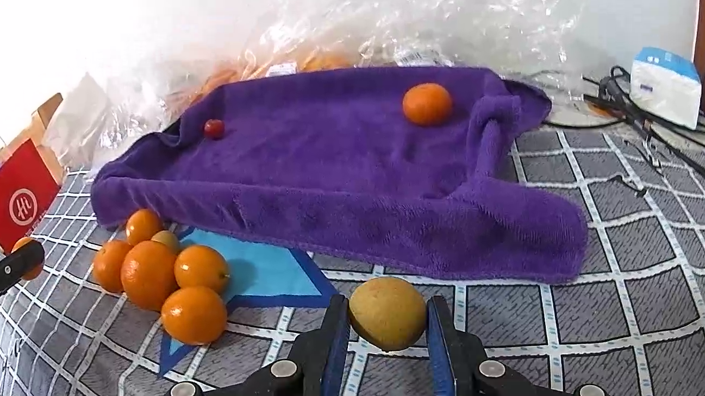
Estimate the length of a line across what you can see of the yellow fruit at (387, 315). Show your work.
True size ≈ 2.6 cm
Endpoints: (387, 276), (387, 351)
Apparent size = 351 − 276 = 75 px
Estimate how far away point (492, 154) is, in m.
0.181
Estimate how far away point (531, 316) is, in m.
0.139
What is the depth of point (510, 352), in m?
0.128
